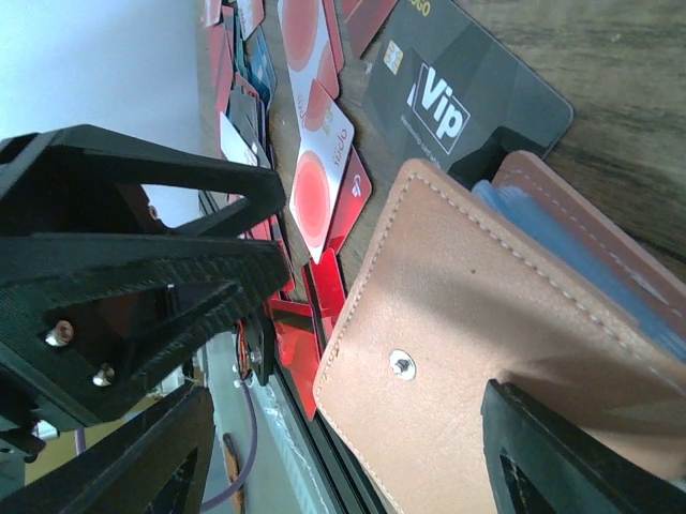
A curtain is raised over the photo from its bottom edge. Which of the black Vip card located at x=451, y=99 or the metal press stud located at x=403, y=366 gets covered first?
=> the metal press stud
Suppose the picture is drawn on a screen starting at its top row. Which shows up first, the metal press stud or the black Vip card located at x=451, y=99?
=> the black Vip card
